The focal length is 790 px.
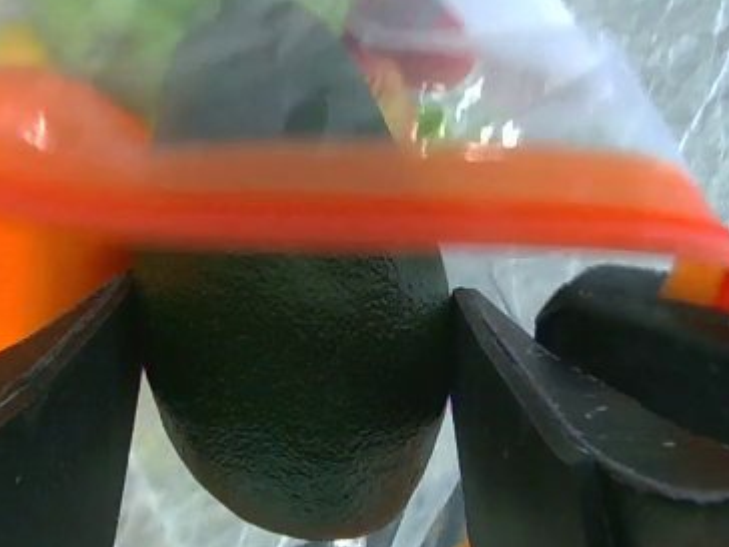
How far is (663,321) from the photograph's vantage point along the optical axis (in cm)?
10.6

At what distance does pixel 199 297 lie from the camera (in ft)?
0.403

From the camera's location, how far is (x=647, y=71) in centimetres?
42.1

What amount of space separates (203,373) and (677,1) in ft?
1.277

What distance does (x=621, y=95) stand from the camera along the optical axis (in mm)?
413

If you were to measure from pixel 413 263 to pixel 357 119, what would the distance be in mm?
25

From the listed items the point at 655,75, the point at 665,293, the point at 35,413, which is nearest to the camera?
the point at 35,413

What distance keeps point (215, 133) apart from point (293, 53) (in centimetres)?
1.8

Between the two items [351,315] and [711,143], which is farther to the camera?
[711,143]

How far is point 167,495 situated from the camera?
33.6cm

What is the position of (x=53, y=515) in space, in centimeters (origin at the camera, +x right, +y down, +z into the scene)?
(-3.1, 2.4, 7.8)

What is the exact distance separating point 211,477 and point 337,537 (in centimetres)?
2.6

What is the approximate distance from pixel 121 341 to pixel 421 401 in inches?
1.98

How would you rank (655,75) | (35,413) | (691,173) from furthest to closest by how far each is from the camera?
(691,173) → (655,75) → (35,413)

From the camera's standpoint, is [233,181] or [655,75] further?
[655,75]

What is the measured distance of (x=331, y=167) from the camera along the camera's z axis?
11.9 centimetres

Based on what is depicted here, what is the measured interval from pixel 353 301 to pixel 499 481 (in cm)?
5.3

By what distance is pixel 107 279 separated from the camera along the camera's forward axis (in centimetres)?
14.7

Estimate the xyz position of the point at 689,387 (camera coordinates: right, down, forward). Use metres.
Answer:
(0.042, 0.015, 0.104)

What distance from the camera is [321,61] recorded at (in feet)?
0.404

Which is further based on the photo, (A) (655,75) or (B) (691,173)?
(B) (691,173)

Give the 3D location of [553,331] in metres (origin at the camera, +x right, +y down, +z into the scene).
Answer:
(0.028, 0.008, 0.118)

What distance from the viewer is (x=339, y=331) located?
0.398 ft
